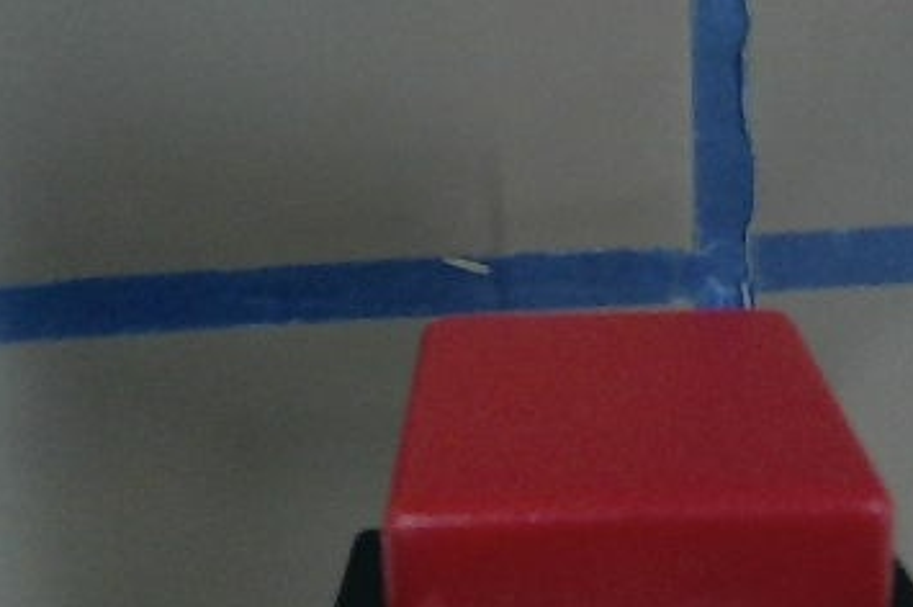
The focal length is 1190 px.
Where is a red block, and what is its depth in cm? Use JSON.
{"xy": [636, 533], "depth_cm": 11.4}
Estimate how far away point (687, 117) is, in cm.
19.3
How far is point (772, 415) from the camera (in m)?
0.131
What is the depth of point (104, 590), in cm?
20.6
